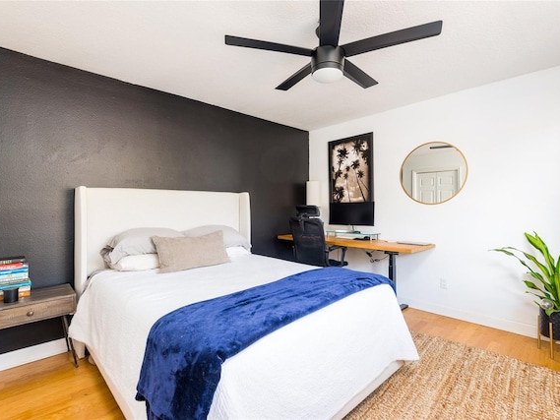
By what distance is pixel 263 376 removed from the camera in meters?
1.19

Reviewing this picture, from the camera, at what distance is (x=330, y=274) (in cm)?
207

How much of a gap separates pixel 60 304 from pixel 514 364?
3431 millimetres

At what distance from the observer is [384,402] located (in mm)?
1755

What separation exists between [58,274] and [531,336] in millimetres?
4272

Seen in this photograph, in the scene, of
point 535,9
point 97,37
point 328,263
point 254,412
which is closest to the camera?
point 254,412

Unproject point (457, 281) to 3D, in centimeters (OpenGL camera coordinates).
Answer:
(193, -78, -309)

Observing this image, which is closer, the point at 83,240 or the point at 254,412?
the point at 254,412

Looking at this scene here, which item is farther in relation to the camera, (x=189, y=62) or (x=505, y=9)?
(x=189, y=62)

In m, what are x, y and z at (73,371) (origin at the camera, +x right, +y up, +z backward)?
(-1.56, -1.22, -2.22)

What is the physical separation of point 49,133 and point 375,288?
114 inches

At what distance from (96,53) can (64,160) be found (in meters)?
0.94

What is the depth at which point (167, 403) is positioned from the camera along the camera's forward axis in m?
1.15

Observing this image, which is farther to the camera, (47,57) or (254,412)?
(47,57)

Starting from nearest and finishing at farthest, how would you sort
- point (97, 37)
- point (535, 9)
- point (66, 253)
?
point (535, 9)
point (97, 37)
point (66, 253)

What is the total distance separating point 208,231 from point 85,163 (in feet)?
4.12

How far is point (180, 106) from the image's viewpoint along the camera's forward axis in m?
3.24

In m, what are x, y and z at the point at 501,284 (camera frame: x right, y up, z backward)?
(2.19, -0.74, -2.80)

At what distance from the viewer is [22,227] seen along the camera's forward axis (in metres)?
2.35

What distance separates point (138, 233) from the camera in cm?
256

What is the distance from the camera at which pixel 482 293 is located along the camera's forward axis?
9.54ft

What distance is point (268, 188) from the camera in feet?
13.5

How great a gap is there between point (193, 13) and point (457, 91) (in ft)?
8.97
